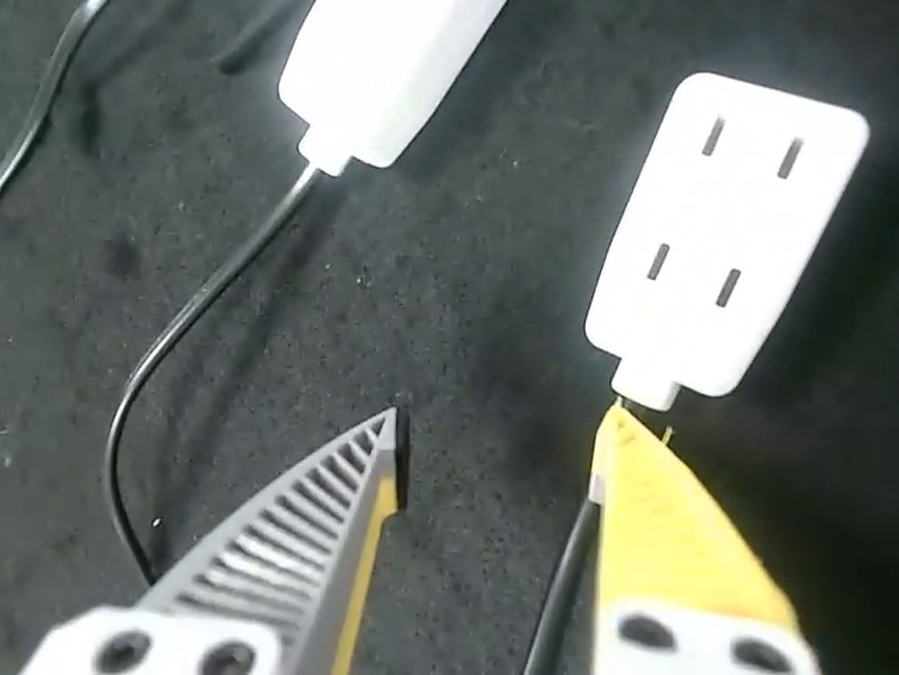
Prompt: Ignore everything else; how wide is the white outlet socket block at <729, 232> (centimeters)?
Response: 3.0

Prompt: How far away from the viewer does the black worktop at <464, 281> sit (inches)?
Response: 5.7

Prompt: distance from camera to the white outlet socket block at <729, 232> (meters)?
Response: 0.105

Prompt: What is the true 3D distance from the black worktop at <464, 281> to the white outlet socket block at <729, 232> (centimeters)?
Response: 5.7

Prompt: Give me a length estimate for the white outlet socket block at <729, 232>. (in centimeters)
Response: 5.7

